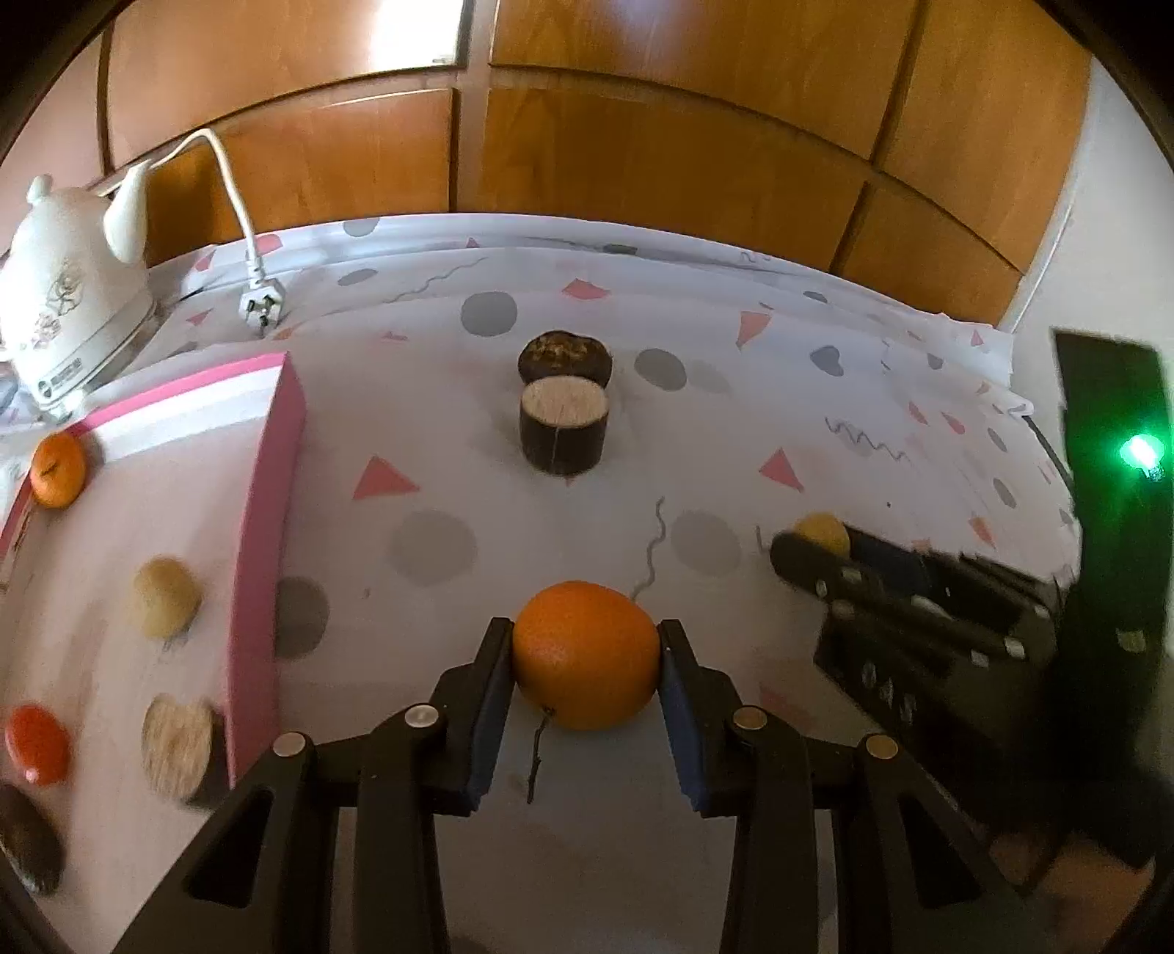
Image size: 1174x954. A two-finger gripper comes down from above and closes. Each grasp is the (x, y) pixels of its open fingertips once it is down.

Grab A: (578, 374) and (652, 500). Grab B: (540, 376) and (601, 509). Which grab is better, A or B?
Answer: B

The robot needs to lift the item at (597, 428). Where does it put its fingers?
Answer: [[492, 428], [624, 441]]

